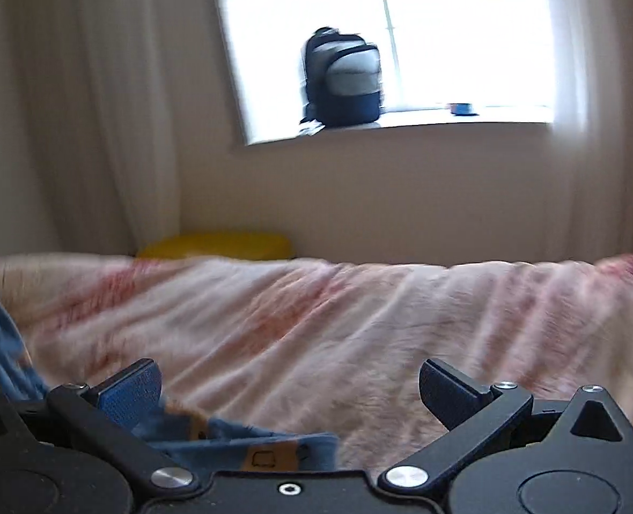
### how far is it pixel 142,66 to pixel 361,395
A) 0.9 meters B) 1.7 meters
B

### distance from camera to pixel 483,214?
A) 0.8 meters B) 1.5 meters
B

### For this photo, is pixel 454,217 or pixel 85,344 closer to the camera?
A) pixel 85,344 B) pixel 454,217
A

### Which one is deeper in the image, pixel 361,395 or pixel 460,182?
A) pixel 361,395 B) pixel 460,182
B

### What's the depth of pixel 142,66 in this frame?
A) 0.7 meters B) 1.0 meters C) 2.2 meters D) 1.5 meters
D

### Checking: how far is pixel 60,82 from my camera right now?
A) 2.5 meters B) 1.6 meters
B

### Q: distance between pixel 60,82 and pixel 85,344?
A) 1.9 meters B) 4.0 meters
A

